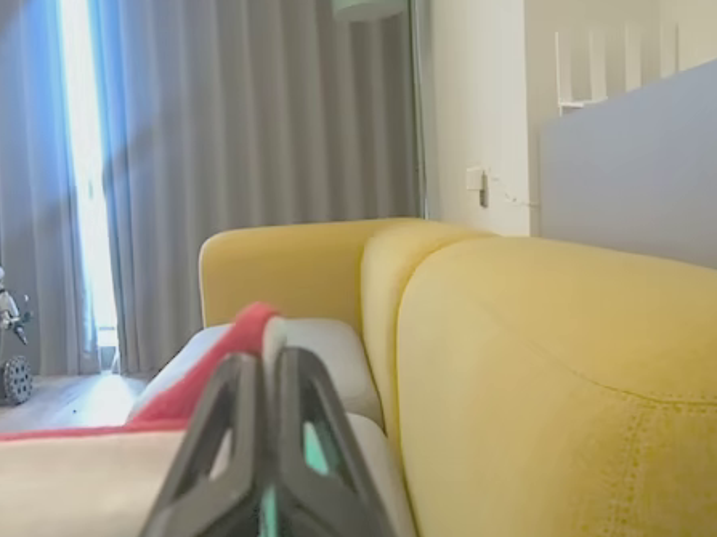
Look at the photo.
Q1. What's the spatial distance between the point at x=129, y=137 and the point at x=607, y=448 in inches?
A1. 140.7 inches

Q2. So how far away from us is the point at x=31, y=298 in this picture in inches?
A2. 143.7 inches

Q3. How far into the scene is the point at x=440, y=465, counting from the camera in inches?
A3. 34.2 inches

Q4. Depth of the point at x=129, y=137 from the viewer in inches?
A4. 146.3 inches

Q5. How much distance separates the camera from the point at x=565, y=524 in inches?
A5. 17.7 inches

